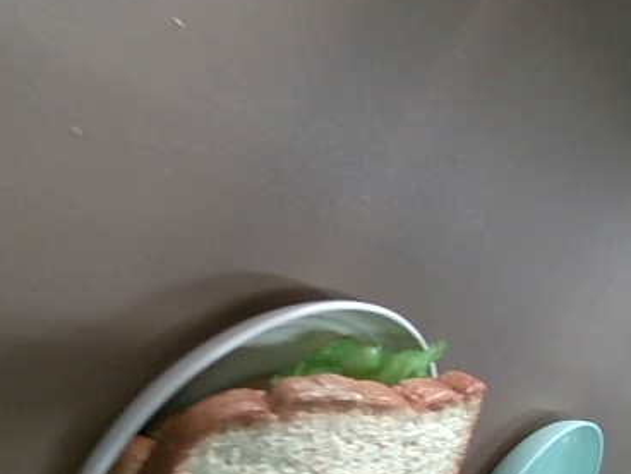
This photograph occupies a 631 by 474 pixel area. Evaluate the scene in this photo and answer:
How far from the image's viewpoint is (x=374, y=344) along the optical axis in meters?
0.282

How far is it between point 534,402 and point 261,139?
32.8cm

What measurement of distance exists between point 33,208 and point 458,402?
17.1 cm

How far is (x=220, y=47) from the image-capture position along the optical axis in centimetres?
21.5

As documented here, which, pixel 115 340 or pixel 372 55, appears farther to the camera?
pixel 372 55

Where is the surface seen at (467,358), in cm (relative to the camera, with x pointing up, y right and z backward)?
(-7.1, 8.9, -38.1)

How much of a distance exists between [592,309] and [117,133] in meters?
0.389

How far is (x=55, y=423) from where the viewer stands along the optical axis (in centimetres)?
21.9

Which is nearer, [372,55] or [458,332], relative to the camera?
[372,55]

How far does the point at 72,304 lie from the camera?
8.23 inches

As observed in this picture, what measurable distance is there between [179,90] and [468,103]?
5.68 inches

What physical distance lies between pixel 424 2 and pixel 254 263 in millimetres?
120

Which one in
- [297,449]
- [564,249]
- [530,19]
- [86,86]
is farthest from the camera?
[564,249]

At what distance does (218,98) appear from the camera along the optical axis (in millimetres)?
220

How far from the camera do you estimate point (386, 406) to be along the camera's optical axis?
0.778 feet

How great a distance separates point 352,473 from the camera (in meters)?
0.238

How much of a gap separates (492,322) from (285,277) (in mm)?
172

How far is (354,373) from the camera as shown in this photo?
0.272 meters

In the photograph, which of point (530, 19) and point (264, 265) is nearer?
point (264, 265)

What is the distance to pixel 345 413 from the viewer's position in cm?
22.7

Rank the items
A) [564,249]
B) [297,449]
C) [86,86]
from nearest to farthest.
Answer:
[86,86], [297,449], [564,249]

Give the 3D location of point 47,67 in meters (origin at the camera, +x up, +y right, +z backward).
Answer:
(0.044, -0.070, -0.184)

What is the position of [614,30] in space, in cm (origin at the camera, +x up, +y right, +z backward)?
(11.1, 16.1, -36.2)
